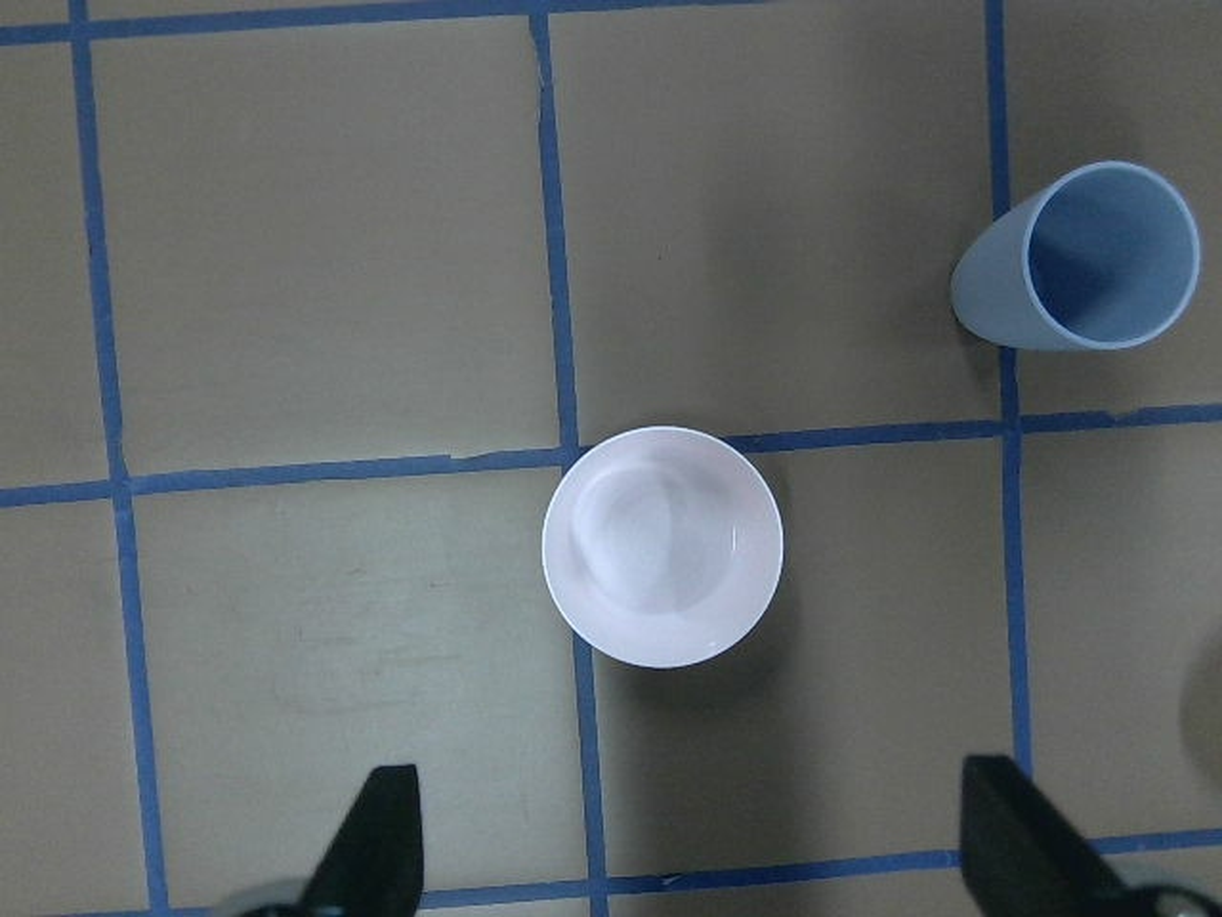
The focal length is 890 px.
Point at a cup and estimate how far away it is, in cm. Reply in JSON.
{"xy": [1093, 266], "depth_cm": 43.7}
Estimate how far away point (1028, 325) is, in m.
0.398
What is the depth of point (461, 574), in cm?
48.2
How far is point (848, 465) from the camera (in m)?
0.484
